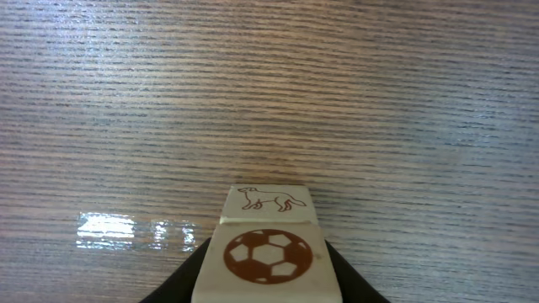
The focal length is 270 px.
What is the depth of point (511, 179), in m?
0.110
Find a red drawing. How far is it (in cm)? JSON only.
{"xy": [257, 197], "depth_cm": 10.3}
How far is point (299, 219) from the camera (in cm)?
9.0
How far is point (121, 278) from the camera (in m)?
0.127
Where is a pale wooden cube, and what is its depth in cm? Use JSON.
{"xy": [266, 265], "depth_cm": 7.0}
